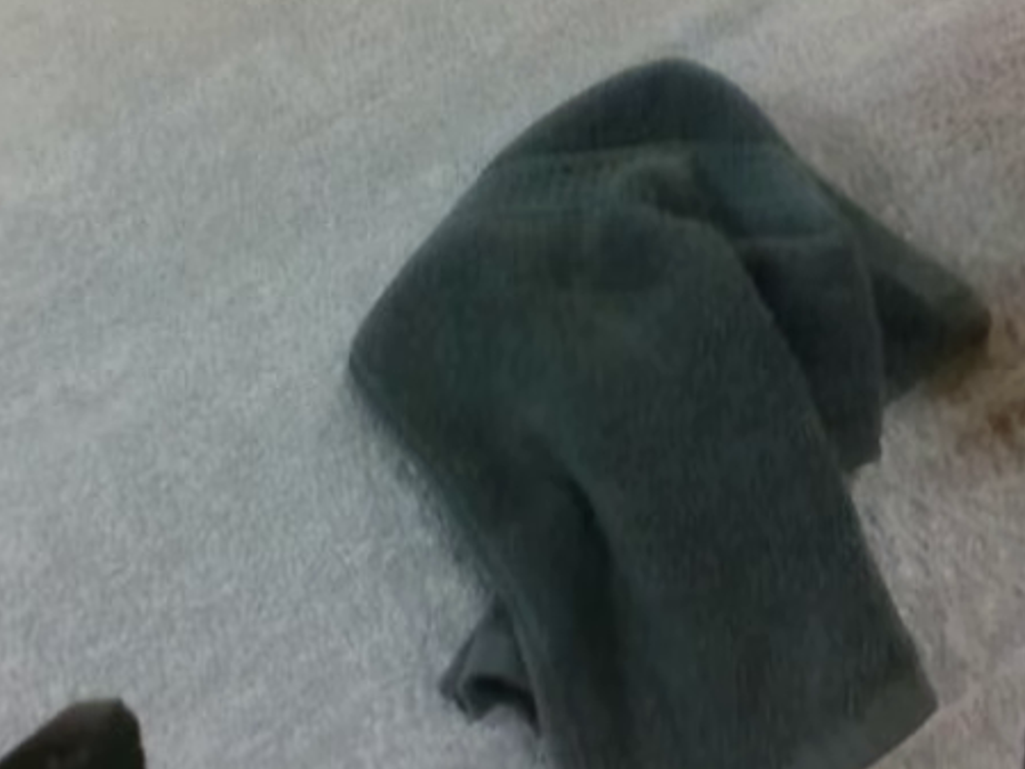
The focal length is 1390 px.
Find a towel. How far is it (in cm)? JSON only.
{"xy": [638, 359], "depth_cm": 39.1}
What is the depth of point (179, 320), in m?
0.47
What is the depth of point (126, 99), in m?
0.53
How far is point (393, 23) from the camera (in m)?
0.53
